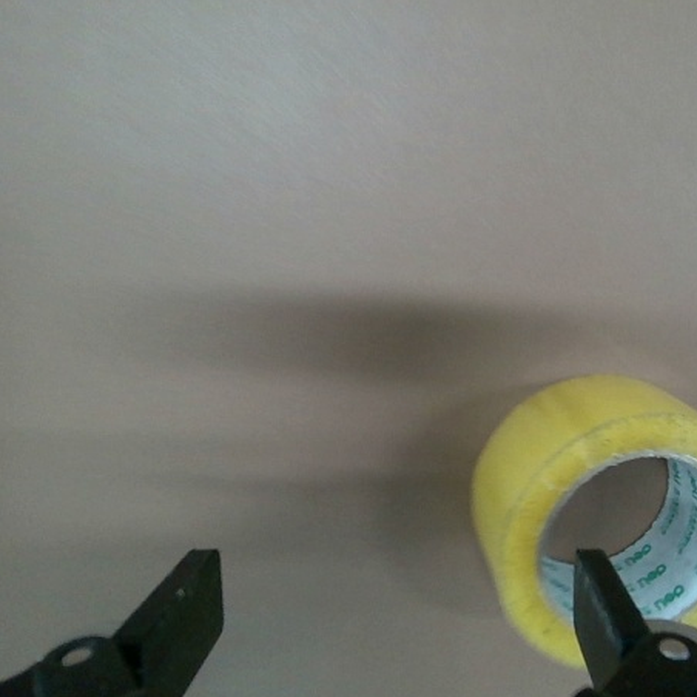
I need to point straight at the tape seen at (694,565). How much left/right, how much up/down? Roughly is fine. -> 5 in right; 2 in down
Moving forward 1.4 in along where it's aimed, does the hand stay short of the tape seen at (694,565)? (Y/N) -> Y
